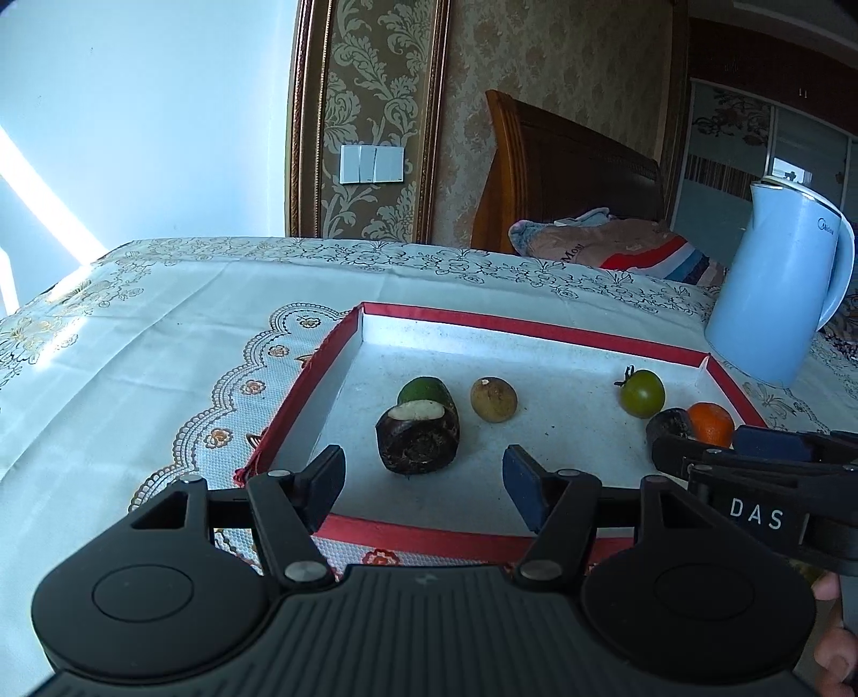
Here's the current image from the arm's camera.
### I need the red-rimmed white tray at pixel <457, 511> at the orange at pixel <713, 424>. Do I move it left or right in the picture?
a. left b. right
b

### Which side of the image would the brown round fruit at pixel <493, 398> move toward on its way to the green fruit at pixel <642, 390>, the left or the right?
a. right b. left
a

### In the wrist camera's frame, what's the left/right, up/down and forward/back translation from the wooden headboard at pixel <555, 168> to the red-rimmed white tray at pixel <457, 511>?
a. 43.5 cm right, then 73.2 cm up, then 104.1 cm back b. 43.5 cm left, then 73.2 cm down, then 104.1 cm back c. 43.5 cm right, then 73.2 cm down, then 104.1 cm back d. 43.5 cm left, then 73.2 cm up, then 104.1 cm back
b

### Down or up in the picture: which way must the brown round fruit at pixel <493, 398> go to end up at the red-rimmed white tray at pixel <457, 511>?
a. up b. down
b

### Assuming the green fruit at pixel <642, 390> stays put, should the wooden headboard at pixel <555, 168> be carried down or up in the picture to reach it?
a. up b. down
b

